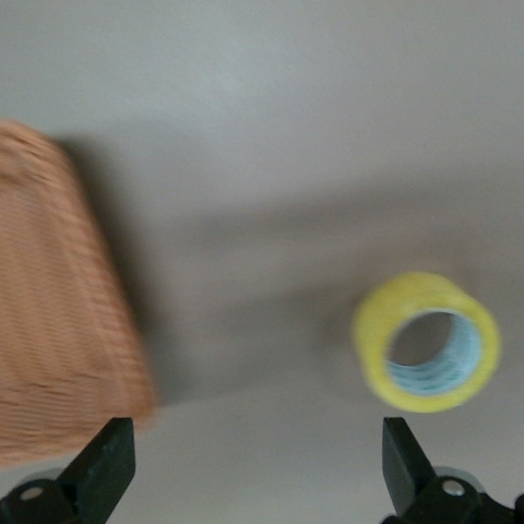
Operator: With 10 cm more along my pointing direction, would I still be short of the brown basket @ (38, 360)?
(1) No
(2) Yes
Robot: 2
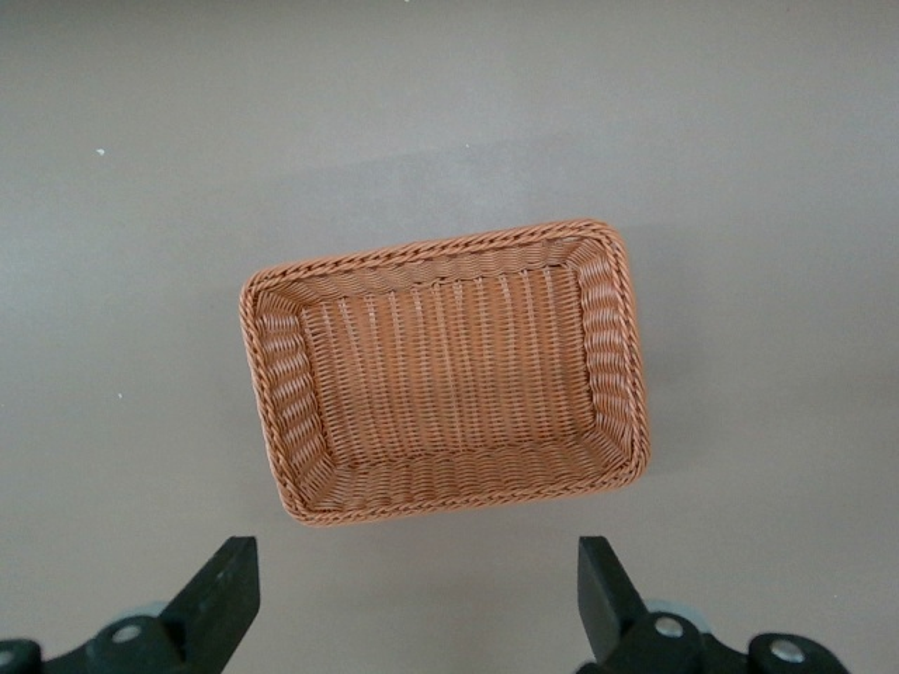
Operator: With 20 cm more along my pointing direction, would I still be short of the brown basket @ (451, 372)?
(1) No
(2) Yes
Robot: 2
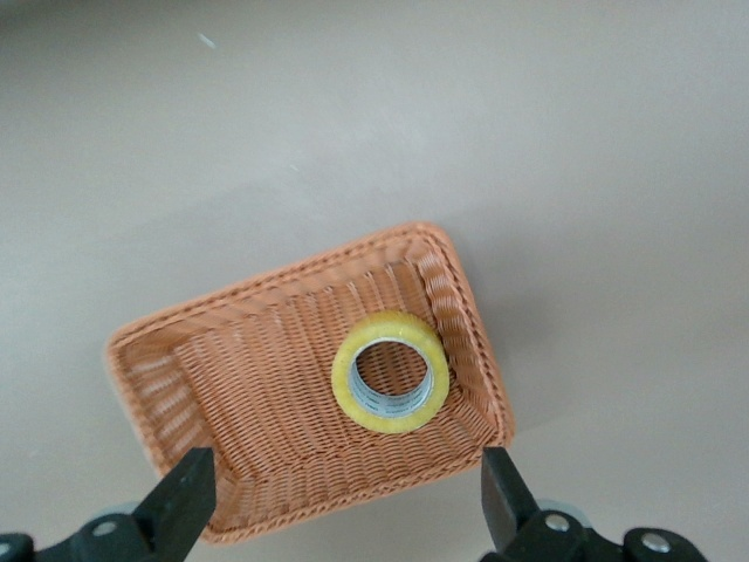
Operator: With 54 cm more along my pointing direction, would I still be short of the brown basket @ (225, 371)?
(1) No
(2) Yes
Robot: 1
